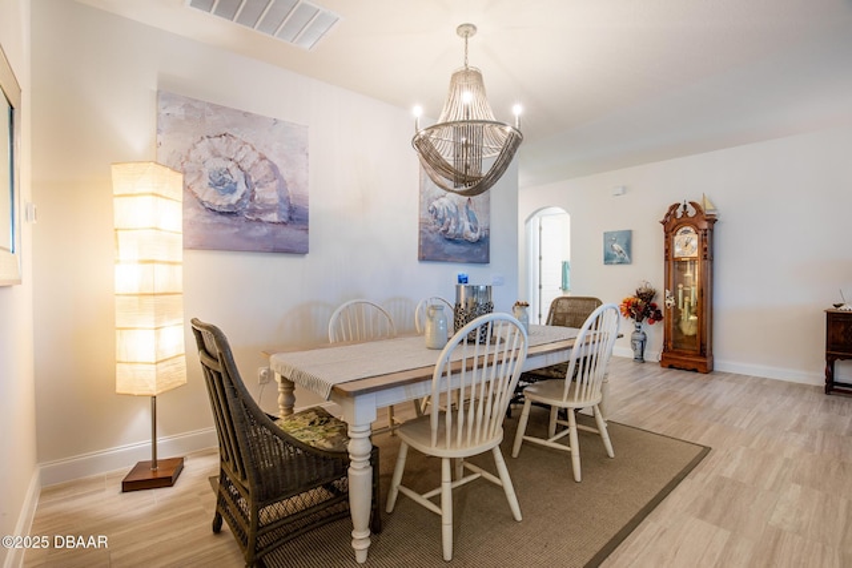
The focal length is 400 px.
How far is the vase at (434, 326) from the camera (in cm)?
207.4
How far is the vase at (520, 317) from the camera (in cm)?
242.4
